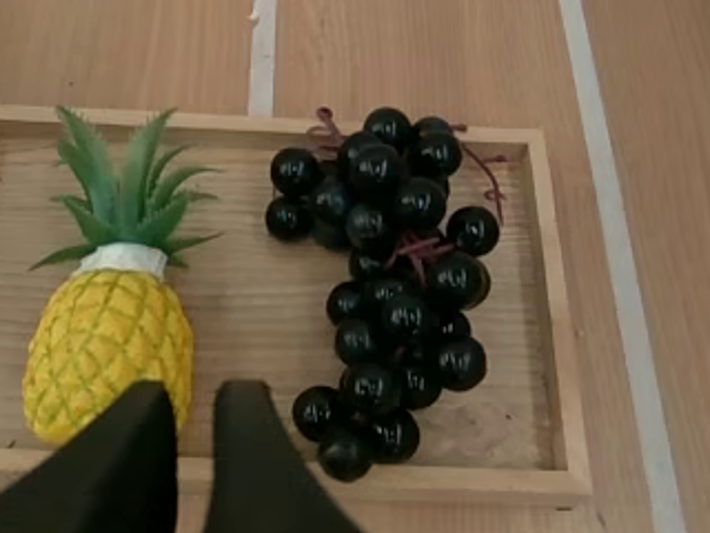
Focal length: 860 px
[request] Say how far the pineapple at (112, 345) is from the tray at (245, 329).
A) 3.0 inches
B) 2.1 inches
[reply] A
[request] Of pixel (660, 45) and the tray at (245, 329), which one is farther from the camera?
A) pixel (660, 45)
B) the tray at (245, 329)
[reply] A
[request] Give the depth of the pineapple at (112, 345) relative to the camera.
A) 11.4 inches
B) 36.7 inches
C) 20.5 inches
[reply] A
[request] How far does the camera sit from the grapes at (393, 287)?
A) 22.1 inches
B) 12.8 inches
[reply] B
[request] Depth-wise, pixel (293, 196) or pixel (154, 85): which comes first?
A) pixel (293, 196)
B) pixel (154, 85)
[reply] A
[request] In the actual world, the grapes at (393, 287) is how far from pixel (495, 178)?
A) 5.3 inches
B) 3.7 inches
C) 2.5 inches
[reply] B
[request] From where the camera stands, is pixel (595, 436) or pixel (96, 47) closer?
A) pixel (96, 47)
B) pixel (595, 436)
[reply] B
[request] Give me the depth of pixel (495, 178).
A) 15.4 inches
B) 49.8 inches
C) 27.6 inches
D) 8.5 inches
[reply] A
